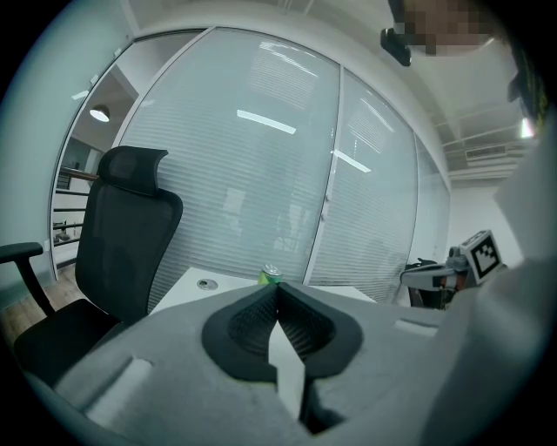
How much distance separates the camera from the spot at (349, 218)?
approx. 0.670 m
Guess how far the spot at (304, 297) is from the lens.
approx. 0.081 m
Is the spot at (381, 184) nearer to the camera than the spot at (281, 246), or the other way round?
the spot at (281, 246)
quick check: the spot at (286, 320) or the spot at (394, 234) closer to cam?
the spot at (286, 320)
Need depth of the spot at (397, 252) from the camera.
approx. 0.845 m
